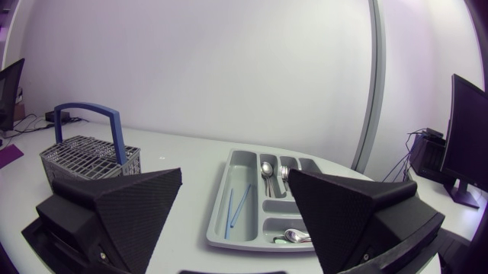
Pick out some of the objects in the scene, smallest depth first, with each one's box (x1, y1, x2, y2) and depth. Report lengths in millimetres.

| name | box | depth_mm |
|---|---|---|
| metal spoon | [284, 228, 311, 243] | 269 |
| gray cutlery tray | [207, 149, 321, 252] | 280 |
| metal spoon | [261, 161, 273, 197] | 519 |
| metal fork | [281, 166, 290, 191] | 525 |

